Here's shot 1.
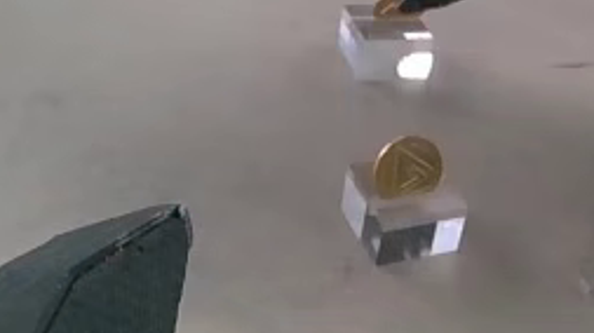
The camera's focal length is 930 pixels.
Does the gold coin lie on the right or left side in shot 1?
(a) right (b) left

(a)

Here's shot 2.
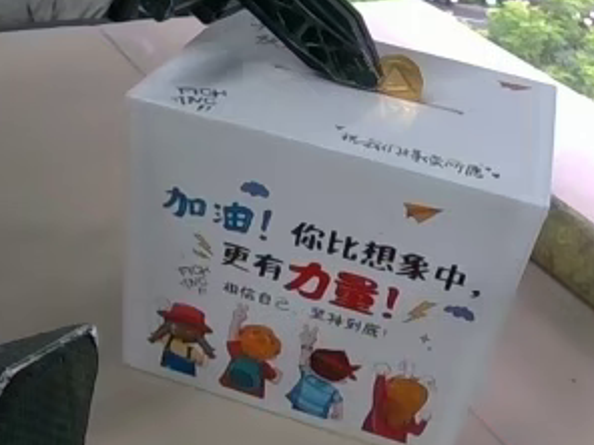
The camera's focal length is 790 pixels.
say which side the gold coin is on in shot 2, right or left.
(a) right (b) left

(a)

